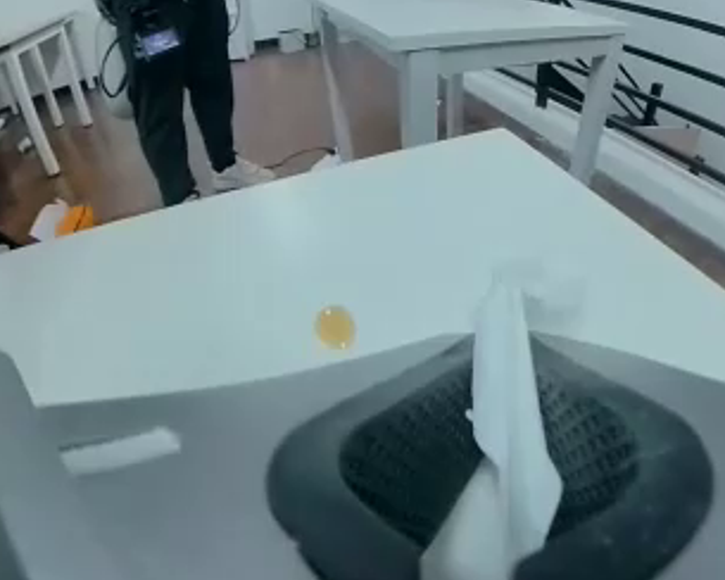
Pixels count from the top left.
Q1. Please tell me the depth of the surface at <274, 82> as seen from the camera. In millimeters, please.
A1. About 2457 mm.

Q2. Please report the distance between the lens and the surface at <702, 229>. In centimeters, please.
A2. About 89.6 cm.

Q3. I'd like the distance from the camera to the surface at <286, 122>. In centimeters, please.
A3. About 195.2 cm.

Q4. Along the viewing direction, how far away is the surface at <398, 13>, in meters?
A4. About 0.556 m.

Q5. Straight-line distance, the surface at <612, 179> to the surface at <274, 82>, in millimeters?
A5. About 2401 mm.

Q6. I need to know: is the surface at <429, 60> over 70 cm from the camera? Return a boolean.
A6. False

